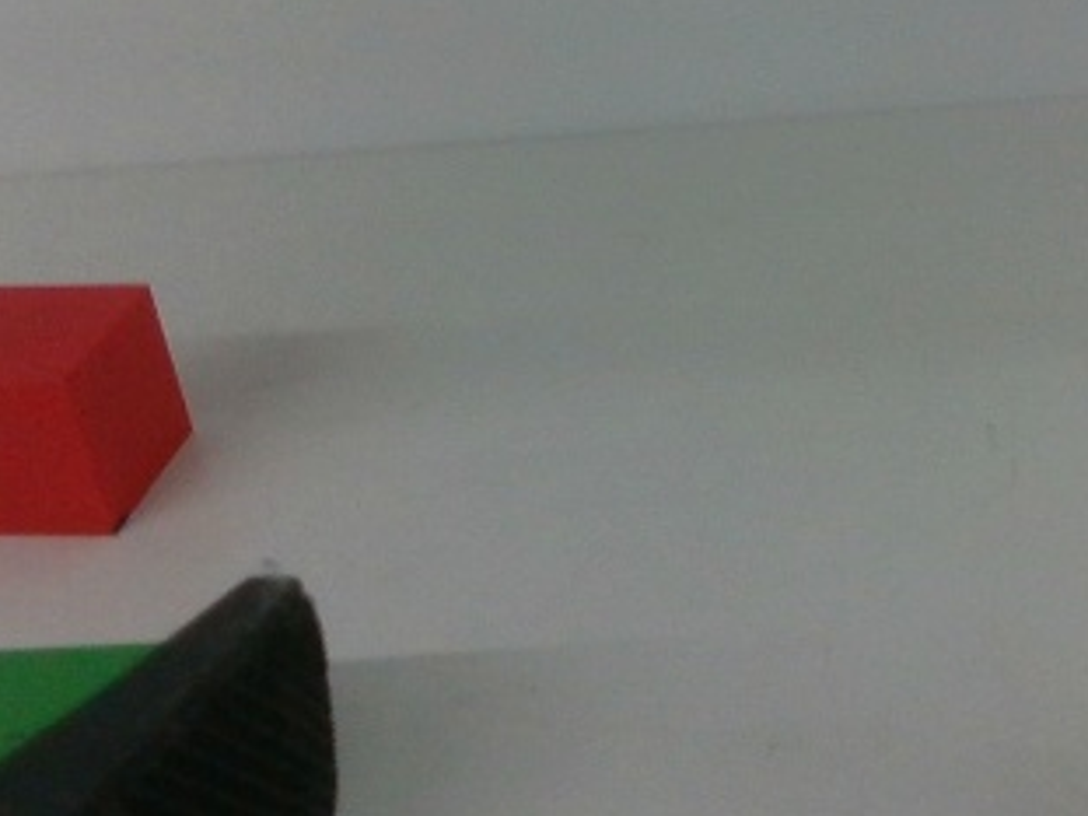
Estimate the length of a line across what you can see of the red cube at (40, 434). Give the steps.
Actual size ≈ 6.8 cm
Endpoints: (37, 287), (43, 532)
Size in the image = sqrt((43 - 37)^2 + (532 - 287)^2) = 245 px
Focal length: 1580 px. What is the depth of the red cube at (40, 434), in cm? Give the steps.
Distance = focal length * actual size / size in the image = 1580 * 6.8 / 245 = 43.9 cm
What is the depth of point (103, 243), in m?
0.584
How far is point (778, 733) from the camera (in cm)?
33.6
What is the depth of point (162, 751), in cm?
8.9
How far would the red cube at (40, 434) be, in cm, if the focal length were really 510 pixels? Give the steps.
Distance = focal length * actual size / size in the image = 510 * 6.8 / 245 = 14.2 cm
